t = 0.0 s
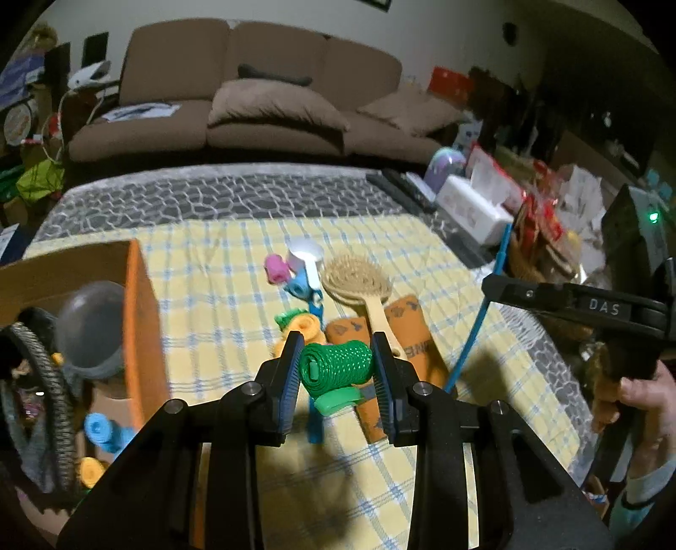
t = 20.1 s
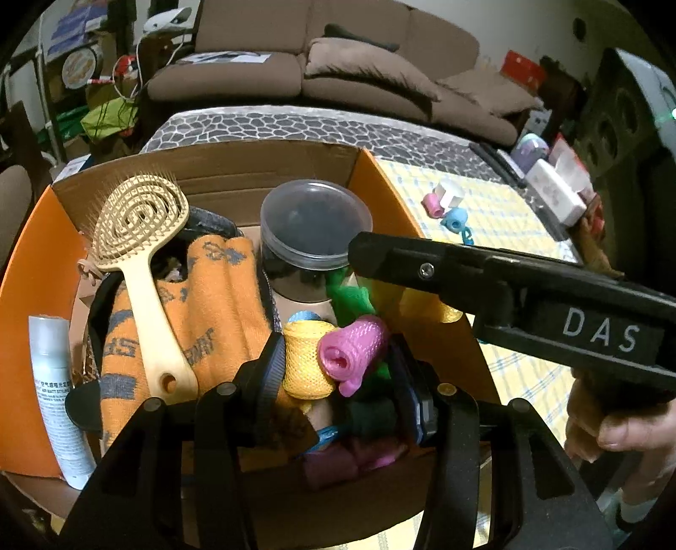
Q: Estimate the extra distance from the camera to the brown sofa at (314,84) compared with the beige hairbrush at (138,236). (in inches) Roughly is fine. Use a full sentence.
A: From the camera, the brown sofa at (314,84) is more distant than the beige hairbrush at (138,236) by 25 inches.
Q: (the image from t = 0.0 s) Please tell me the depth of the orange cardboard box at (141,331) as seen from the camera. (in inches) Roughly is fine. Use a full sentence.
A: The distance between the lens and the orange cardboard box at (141,331) is 5 inches.
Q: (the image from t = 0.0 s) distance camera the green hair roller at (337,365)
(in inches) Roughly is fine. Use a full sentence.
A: Measured from the camera, the green hair roller at (337,365) is 4 inches away.
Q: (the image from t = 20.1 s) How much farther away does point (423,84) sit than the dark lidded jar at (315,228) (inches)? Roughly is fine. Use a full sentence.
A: The depth offset of point (423,84) relative to the dark lidded jar at (315,228) is 24 inches.
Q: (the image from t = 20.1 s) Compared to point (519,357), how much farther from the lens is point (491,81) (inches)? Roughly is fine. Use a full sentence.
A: The additional distance from the camera to point (491,81), beyond point (519,357), is 33 inches.
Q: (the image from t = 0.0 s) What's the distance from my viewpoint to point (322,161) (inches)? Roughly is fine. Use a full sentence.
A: The distance from the camera to point (322,161) is 40 inches.
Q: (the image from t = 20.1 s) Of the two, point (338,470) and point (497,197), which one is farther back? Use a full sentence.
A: In terms of distance to the camera, between point (338,470) and point (497,197) the larger belongs to point (497,197).
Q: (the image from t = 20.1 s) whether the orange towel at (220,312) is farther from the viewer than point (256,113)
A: No.
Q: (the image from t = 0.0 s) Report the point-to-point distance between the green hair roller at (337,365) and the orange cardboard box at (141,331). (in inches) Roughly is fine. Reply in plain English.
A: Straight-line distance, the green hair roller at (337,365) to the orange cardboard box at (141,331): 5 inches.
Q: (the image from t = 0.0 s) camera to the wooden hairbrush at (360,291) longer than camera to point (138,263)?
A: Yes.
